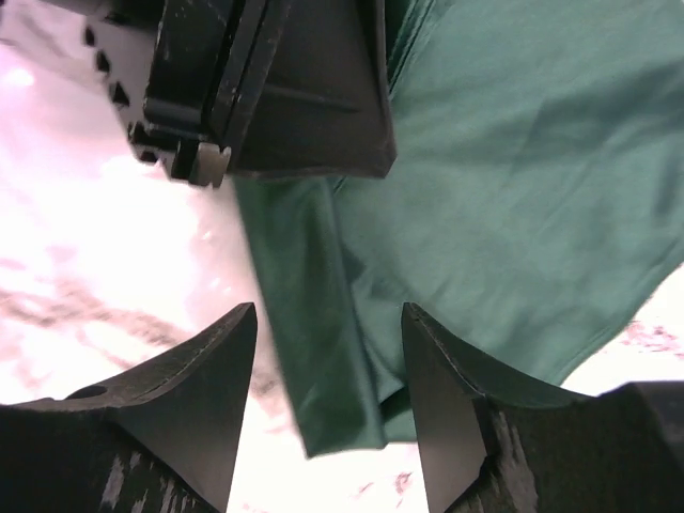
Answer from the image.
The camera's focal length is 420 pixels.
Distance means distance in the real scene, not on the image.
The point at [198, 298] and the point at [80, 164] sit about 2.8 inches from each other.
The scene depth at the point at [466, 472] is 2.8 inches.
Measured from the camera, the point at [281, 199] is 6.8 inches away.
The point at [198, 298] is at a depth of 7.1 inches.
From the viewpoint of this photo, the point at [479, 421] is 2.5 inches away.
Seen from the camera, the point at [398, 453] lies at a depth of 8.3 inches.
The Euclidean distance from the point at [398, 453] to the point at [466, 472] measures 6.0 inches.
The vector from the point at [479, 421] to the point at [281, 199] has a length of 5.1 inches.
